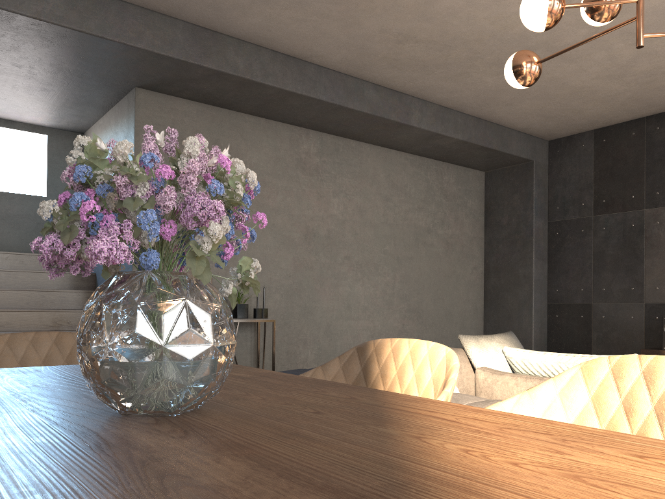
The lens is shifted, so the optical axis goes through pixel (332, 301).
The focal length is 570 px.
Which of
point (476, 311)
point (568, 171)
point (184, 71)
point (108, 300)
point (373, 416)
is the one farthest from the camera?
point (476, 311)

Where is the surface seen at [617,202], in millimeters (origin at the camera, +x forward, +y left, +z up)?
(6479, -3224, 1126)

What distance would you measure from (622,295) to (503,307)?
140 centimetres

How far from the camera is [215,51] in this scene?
4.44 m

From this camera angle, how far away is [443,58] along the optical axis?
488 cm

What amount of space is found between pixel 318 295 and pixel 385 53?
93.9 inches

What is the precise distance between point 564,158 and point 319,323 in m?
3.72

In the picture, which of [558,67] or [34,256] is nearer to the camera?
[558,67]

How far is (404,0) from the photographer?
13.0 feet

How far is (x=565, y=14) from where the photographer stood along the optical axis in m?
4.13

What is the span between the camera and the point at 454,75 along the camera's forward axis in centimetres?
523

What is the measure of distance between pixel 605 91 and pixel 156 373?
6037 millimetres

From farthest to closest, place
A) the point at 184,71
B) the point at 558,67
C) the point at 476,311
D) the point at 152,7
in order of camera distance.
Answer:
1. the point at 476,311
2. the point at 558,67
3. the point at 184,71
4. the point at 152,7

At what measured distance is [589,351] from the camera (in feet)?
22.0

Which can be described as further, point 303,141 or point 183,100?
point 303,141

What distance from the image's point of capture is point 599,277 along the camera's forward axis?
664cm

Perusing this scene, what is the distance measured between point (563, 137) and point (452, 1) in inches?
143

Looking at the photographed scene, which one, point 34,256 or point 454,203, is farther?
point 454,203

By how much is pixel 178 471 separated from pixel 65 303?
207 inches

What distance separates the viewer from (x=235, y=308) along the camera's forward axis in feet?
17.0

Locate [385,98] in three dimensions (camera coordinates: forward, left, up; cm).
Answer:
(551, -51, 196)

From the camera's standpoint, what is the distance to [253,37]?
14.9 ft

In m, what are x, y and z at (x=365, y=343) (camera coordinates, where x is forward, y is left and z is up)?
(1.68, -0.10, -0.12)
